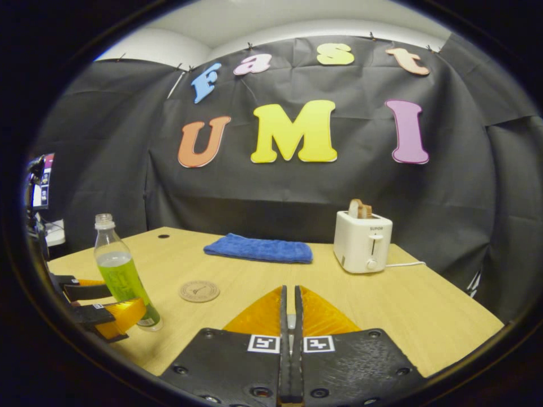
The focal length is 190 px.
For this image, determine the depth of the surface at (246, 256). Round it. Approx. 0.53 meters
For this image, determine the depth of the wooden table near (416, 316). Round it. Approx. 0.18 meters
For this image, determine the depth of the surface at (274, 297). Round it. Approx. 0.12 meters
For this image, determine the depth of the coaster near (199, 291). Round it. Approx. 0.32 meters
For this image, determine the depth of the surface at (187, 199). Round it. Approx. 0.84 meters
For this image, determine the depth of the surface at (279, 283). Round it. Approx. 0.39 meters
